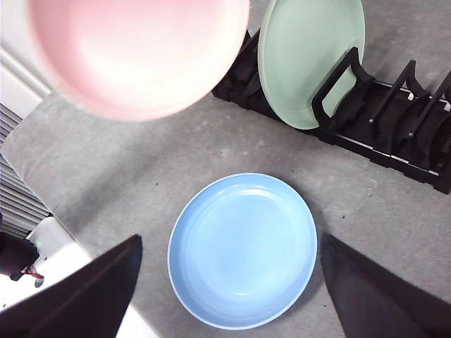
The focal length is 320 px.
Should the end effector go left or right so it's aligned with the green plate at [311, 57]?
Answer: right
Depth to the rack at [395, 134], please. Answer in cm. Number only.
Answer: 40.5
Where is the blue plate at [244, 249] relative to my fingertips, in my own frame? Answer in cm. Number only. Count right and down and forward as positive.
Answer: (+1.6, +17.5, +24.0)
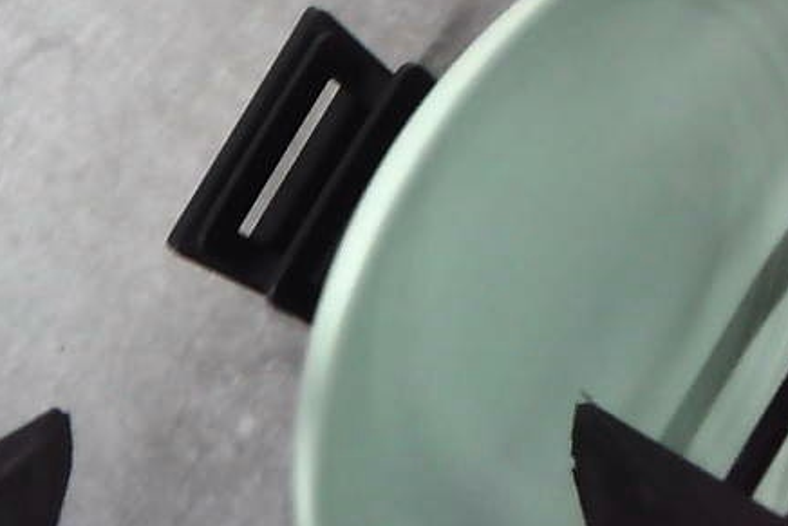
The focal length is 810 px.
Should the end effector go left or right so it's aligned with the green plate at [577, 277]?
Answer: right
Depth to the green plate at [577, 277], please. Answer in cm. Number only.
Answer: 19.7
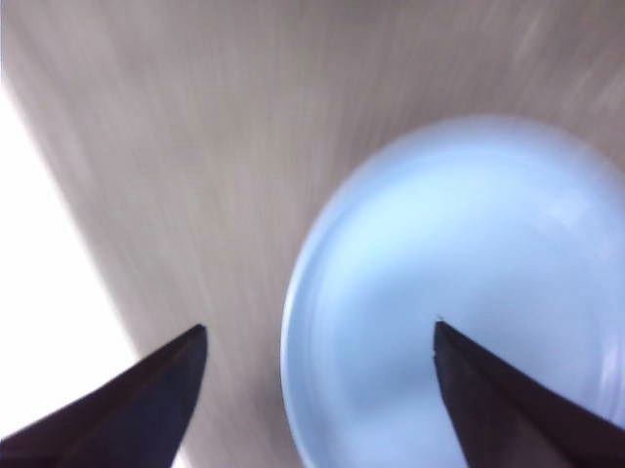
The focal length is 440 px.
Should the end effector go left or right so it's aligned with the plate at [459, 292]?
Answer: right
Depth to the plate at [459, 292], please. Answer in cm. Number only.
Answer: 21.8
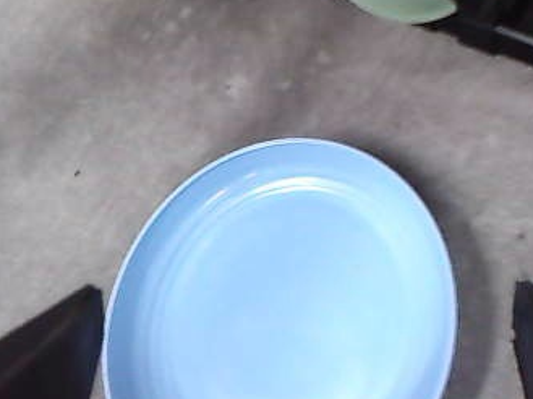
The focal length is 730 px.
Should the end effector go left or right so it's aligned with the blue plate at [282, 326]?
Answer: left
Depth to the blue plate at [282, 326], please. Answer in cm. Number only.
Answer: 38.8
